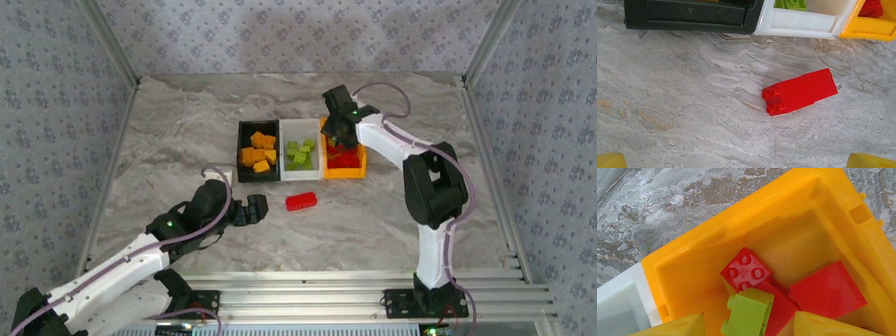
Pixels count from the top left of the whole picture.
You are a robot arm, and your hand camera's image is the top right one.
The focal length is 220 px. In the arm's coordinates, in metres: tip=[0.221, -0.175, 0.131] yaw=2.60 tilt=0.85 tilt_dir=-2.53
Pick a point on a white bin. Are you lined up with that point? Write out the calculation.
White bin: at (831, 3)
Spot straight below the gripper: (680, 159)
Error right in the image ≈ 0.162 m
Error up in the image ≈ 0.180 m
Image right, in the arm's axes = (cos(yaw), sin(yaw)) = (cos(2.60), sin(2.60)) = (-0.857, 0.516)
Image up, in the arm's axes = (-sin(yaw), cos(yaw)) = (-0.516, -0.857)
Move = error right × image right + error up × image up = 0.162 × (-0.857, 0.516) + 0.180 × (-0.516, -0.857) = (-0.232, -0.071) m
New position = tip + move = (0.221, -0.175) + (-0.232, -0.071) = (-0.011, -0.246) m
Distance to move = √((-0.232)² + (-0.071)²) = 0.243 m
Lined up (within 0.02 m)? 0.243 ≥ 0.02, so no
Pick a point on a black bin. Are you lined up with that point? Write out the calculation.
Black bin: at (690, 12)
Spot straight below the gripper: (680, 159)
Error right in the image ≈ -0.008 m (measured parallel to the ground, though from here the point appears right of the landing spot)
Error up in the image ≈ 0.122 m
Image right, in the arm's axes = (cos(yaw), sin(yaw)) = (cos(2.60), sin(2.60)) = (-0.857, 0.516)
Image up, in the arm's axes = (-sin(yaw), cos(yaw)) = (-0.516, -0.857)
Move = error right × image right + error up × image up = -0.008 × (-0.857, 0.516) + 0.122 × (-0.516, -0.857) = (-0.056, -0.109) m
New position = tip + move = (0.221, -0.175) + (-0.056, -0.109) = (0.165, -0.284) m
Distance to move = √((-0.056)² + (-0.109)²) = 0.123 m
Lined up (within 0.02 m)? 0.123 ≥ 0.02, so no
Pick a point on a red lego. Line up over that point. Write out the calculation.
Red lego: at (799, 92)
Spot straight below the gripper: (680, 159)
Error right in the image ≈ 0.112 m
Error up in the image ≈ 0.065 m
Image right, in the arm's axes = (cos(yaw), sin(yaw)) = (cos(2.60), sin(2.60)) = (-0.857, 0.516)
Image up, in the arm's axes = (-sin(yaw), cos(yaw)) = (-0.516, -0.857)
Move = error right × image right + error up × image up = 0.112 × (-0.857, 0.516) + 0.065 × (-0.516, -0.857) = (-0.130, 0.002) m
New position = tip + move = (0.221, -0.175) + (-0.130, 0.002) = (0.091, -0.173) m
Distance to move = √((-0.130)² + 0.002²) = 0.130 m
Already lined up (within 0.02 m)? 0.130 ≥ 0.02, so no
